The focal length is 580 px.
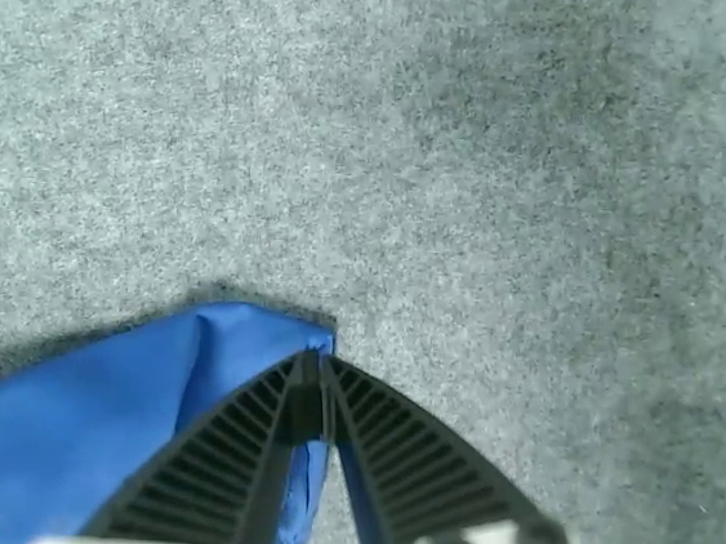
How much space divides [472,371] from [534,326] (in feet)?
0.102

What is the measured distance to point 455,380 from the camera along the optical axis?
0.242 metres

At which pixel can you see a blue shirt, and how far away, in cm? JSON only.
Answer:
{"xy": [74, 436], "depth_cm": 21.0}

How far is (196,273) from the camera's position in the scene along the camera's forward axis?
9.60 inches

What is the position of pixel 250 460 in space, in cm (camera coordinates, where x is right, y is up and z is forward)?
(-1.8, -3.1, 9.5)

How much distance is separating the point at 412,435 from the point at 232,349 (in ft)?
0.478

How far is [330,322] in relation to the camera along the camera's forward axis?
242 mm

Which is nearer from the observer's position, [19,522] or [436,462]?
[436,462]

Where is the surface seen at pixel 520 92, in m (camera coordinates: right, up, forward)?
(0.061, 0.069, 0.226)

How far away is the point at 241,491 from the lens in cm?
8.9

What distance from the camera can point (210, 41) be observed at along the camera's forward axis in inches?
9.10

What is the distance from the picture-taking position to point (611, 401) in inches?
9.43

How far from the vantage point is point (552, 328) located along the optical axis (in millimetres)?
237

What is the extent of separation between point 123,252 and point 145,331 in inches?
1.58

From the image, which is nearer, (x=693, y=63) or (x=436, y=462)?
(x=436, y=462)

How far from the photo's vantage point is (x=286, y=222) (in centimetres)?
23.8

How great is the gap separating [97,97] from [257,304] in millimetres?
107
